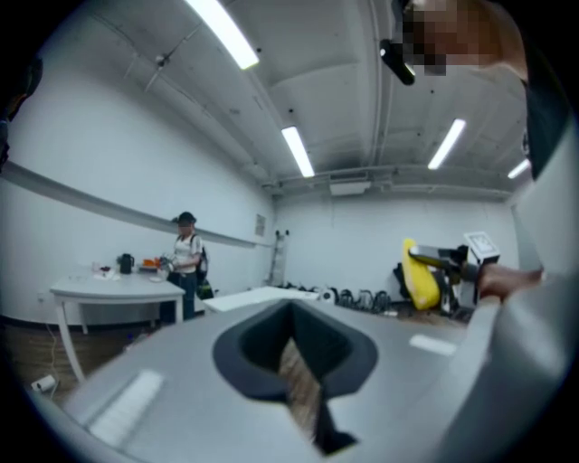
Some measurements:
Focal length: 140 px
Query: Which has the larger distance to the camera, point 167,202 or point 397,139?
[a] point 167,202
[b] point 397,139
Result: b
Query: What distance separates point 241,139 from point 167,202?
[a] 0.72 metres
[b] 1.10 metres
[c] 2.53 metres
[d] 1.67 metres
Result: d
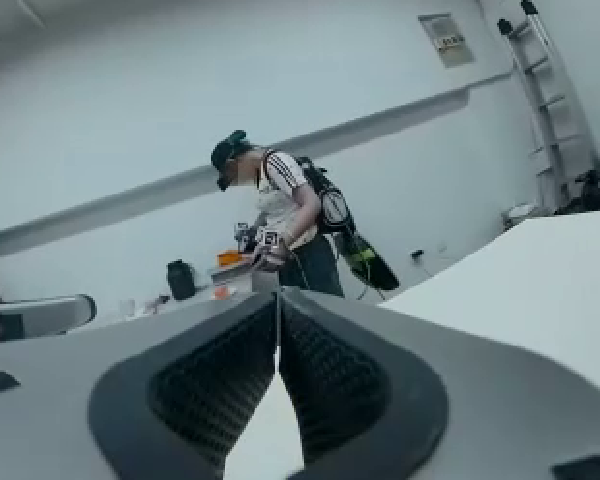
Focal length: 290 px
Query: Which has the larger distance to the camera, point 372,51 or point 542,194?
[a] point 372,51
[b] point 542,194
Result: b
Query: What distance separates point 506,337 from point 281,57?
[a] 3.59 metres
[b] 2.07 metres
[c] 1.19 metres
Result: b
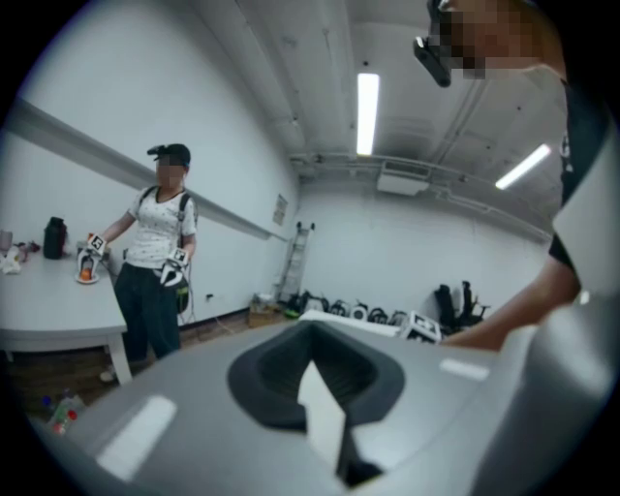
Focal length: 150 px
Query: Which has the larger distance to the camera, point 268,160 or point 267,252?
[a] point 267,252
[b] point 268,160
Result: a
Query: What distance separates point 268,160 from point 374,242?
[a] 2.50 metres
[b] 4.30 metres
Result: a
